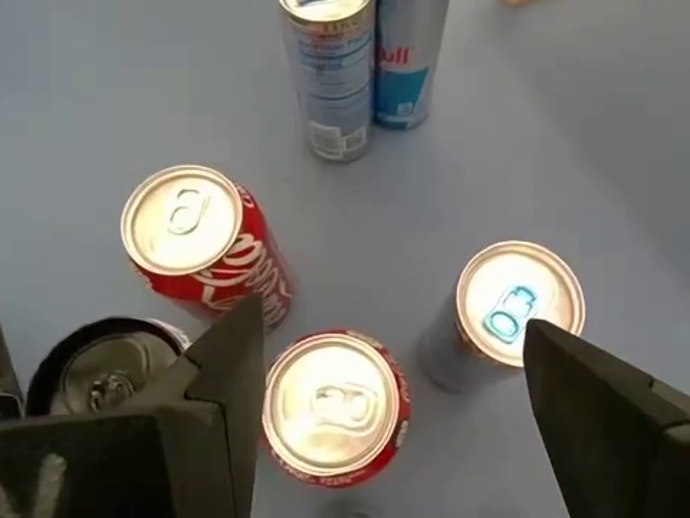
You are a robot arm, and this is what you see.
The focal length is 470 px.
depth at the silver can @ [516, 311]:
181 mm
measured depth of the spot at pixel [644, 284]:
315 mm
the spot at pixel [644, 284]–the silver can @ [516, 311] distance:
197 mm
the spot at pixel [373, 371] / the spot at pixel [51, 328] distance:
247 mm
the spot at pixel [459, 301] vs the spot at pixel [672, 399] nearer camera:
The spot at pixel [672, 399]
